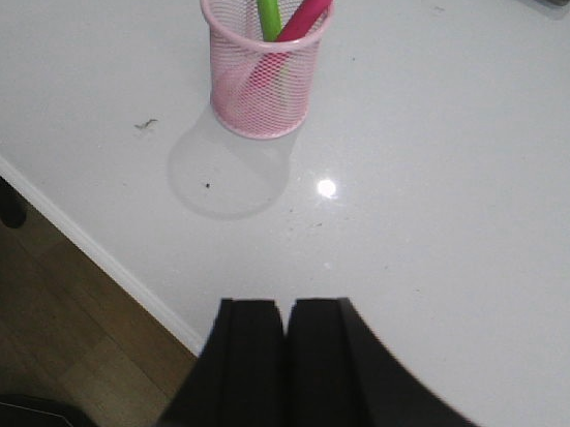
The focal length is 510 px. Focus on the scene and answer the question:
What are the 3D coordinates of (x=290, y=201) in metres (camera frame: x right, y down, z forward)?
(0.004, -0.009, 0.382)

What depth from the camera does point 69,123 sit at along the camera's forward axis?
1.298ft

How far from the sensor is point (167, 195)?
0.373m

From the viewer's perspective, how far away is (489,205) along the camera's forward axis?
397mm

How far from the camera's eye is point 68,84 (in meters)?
0.414

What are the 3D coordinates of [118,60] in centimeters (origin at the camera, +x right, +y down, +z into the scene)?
(-14.2, -13.1, 43.2)

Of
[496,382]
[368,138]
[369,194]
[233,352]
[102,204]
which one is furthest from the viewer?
[368,138]

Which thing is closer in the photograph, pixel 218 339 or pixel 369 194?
pixel 218 339

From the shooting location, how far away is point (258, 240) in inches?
14.29

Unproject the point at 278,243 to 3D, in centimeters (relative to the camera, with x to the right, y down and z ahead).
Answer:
(-0.4, 2.1, 36.4)

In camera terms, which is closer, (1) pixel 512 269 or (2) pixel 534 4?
(1) pixel 512 269

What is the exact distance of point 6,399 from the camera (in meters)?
0.991

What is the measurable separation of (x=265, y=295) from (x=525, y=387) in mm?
175

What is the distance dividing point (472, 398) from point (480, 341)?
0.038 m

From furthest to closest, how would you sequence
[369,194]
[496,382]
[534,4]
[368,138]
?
1. [534,4]
2. [368,138]
3. [369,194]
4. [496,382]

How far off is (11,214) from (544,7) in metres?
1.078

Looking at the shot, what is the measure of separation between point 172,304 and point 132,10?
0.932ft

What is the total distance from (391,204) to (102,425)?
0.851m

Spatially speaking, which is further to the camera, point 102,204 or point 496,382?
point 102,204

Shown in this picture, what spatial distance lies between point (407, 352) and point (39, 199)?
27.4cm

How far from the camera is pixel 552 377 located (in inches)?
13.25

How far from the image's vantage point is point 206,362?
0.300 ft

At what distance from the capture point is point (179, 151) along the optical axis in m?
0.393
